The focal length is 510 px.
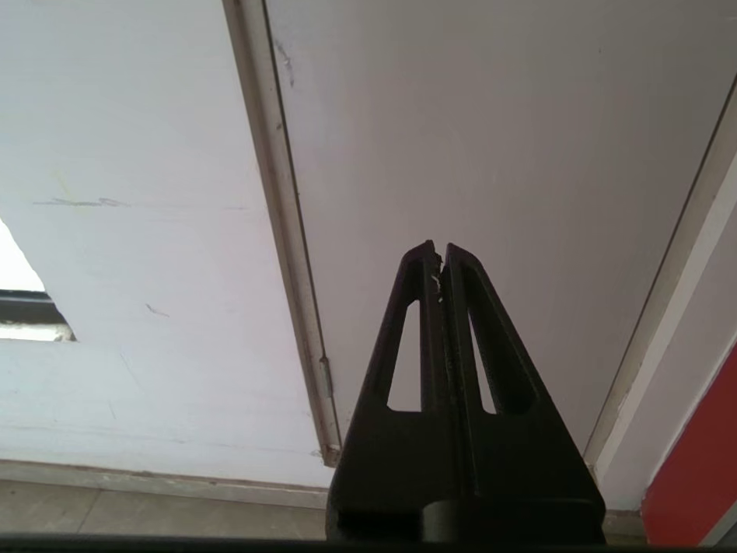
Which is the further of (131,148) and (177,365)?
(177,365)

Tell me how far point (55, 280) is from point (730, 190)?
3.200ft

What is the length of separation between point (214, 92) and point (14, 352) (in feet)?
2.23

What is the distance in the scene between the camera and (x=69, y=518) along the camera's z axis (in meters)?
1.12

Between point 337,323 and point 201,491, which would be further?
point 201,491

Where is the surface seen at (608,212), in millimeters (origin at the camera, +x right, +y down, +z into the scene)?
(317, -84, 651)

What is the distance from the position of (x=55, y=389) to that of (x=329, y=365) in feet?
1.80

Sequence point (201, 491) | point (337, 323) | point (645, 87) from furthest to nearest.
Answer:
point (201, 491)
point (337, 323)
point (645, 87)

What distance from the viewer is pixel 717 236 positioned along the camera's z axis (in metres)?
0.61

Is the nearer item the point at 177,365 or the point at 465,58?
the point at 465,58

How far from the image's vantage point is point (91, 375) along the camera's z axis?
0.96 meters

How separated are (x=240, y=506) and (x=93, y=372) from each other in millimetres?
429

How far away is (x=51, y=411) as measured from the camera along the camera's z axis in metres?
1.04

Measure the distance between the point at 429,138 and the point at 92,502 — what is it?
1090mm

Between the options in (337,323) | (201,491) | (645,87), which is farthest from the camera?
(201,491)

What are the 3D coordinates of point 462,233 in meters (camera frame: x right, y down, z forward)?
(0.132, -0.059, 0.699)

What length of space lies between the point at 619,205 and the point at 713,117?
14.1 cm

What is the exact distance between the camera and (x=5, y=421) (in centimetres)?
108.9

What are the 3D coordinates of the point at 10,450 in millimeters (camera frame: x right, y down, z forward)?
(-798, 390, 1156)

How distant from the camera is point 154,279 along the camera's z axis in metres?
0.80

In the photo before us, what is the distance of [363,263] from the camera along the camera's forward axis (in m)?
0.76

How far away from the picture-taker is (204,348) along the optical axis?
86.7cm

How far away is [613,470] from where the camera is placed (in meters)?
0.94
